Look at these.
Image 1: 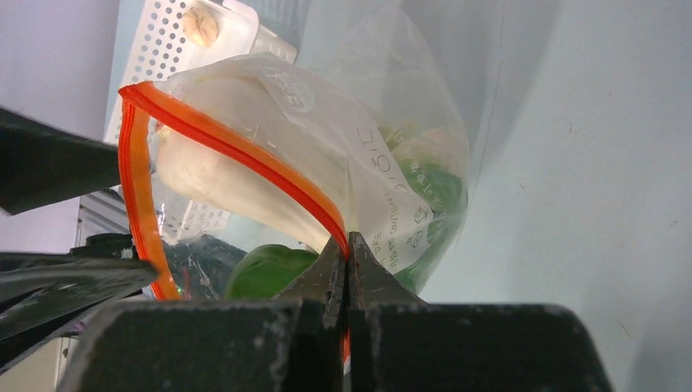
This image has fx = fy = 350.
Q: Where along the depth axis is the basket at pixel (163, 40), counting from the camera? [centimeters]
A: 50.1
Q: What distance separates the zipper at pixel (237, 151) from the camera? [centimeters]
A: 12.0
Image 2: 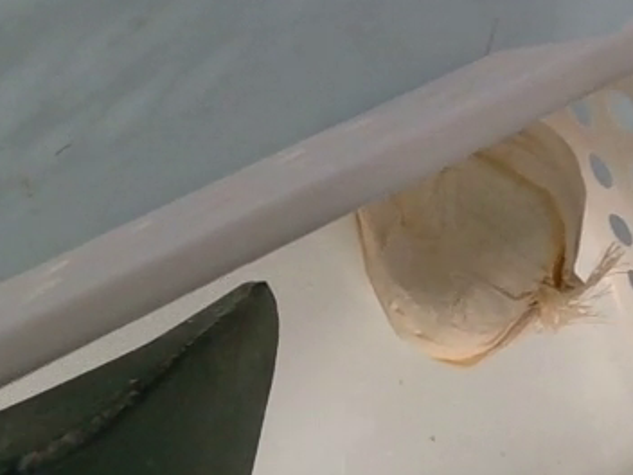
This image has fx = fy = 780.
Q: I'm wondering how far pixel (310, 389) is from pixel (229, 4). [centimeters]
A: 8.4
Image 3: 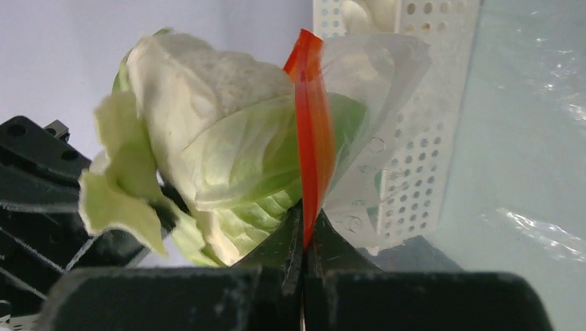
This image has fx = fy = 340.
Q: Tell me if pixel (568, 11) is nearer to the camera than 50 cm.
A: Yes.
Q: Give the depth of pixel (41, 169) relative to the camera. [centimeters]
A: 17.6
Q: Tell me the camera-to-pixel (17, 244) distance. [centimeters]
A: 17.8
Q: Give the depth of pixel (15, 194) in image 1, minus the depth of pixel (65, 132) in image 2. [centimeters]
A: 3.0
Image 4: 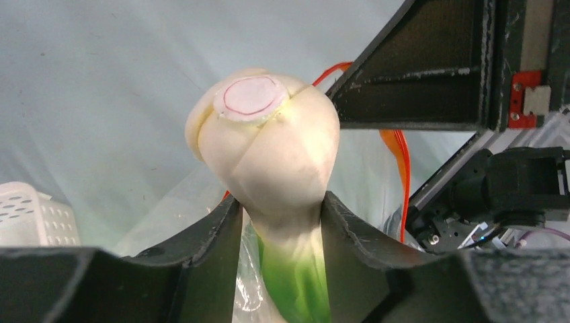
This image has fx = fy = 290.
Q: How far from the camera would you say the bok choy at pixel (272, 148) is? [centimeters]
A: 10.2
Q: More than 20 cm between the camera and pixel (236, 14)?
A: Yes.
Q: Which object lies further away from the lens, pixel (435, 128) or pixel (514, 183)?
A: pixel (514, 183)
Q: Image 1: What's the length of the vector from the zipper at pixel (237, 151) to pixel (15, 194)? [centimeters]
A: 15.6
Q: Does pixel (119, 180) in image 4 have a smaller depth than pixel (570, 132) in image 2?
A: No.
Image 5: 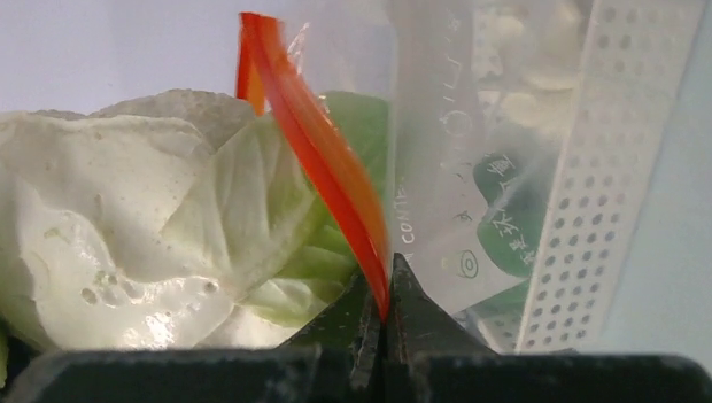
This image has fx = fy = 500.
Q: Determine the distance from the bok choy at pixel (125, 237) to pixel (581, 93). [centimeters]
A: 25.9
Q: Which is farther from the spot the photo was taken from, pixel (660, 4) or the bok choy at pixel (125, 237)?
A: pixel (660, 4)
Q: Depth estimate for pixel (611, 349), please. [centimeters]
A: 37.8
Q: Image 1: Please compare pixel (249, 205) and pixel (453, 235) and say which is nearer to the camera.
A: pixel (249, 205)
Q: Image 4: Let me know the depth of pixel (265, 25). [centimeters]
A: 45.2
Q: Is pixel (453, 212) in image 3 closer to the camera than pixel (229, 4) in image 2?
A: No.
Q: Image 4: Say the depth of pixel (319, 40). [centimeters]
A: 46.4
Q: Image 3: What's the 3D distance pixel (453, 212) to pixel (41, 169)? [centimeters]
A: 35.0
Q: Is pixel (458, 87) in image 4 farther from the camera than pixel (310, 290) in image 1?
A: Yes.
